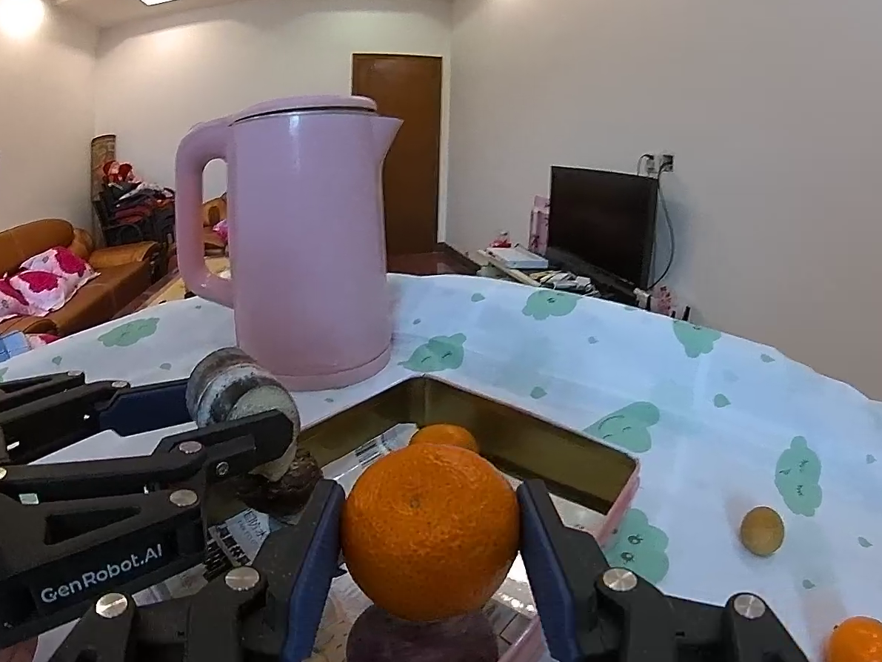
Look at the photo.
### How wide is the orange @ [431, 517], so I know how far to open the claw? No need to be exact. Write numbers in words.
Four centimetres.

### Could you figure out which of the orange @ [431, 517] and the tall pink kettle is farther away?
The tall pink kettle.

